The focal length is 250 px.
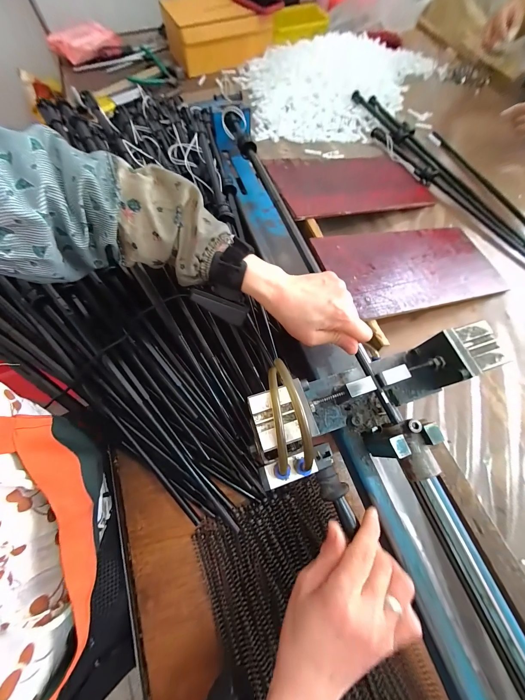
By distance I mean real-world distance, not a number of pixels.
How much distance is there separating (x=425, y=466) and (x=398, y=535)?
0.091 metres

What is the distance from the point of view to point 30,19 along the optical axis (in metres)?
0.697

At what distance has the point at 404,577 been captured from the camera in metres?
0.216

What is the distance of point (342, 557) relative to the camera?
21.9 centimetres

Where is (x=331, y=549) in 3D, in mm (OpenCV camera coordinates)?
(63, 181, 226)

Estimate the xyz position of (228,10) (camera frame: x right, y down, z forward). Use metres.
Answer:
(-0.093, -0.919, 0.674)

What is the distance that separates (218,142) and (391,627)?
2.313ft

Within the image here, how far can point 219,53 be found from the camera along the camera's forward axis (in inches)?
28.88

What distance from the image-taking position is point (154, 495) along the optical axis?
34.0cm

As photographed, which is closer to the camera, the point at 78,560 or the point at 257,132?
the point at 78,560

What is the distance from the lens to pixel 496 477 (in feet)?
1.176

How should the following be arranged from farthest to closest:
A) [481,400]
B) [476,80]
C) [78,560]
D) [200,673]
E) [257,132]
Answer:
1. [476,80]
2. [257,132]
3. [481,400]
4. [200,673]
5. [78,560]

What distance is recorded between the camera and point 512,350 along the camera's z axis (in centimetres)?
42.1

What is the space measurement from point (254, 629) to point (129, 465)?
24.5 cm

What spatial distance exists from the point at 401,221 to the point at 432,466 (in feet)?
1.744

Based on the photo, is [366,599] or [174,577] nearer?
[366,599]

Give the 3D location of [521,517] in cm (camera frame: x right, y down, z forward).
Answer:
(35.5, 22.9, 34.0)

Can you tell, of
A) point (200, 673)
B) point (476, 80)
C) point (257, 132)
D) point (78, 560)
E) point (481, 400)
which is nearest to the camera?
point (78, 560)

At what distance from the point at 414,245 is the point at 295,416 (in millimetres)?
430

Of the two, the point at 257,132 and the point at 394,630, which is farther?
the point at 257,132

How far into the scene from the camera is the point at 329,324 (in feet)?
0.862

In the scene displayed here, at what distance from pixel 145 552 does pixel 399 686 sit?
321mm

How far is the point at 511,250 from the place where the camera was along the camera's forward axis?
512 mm
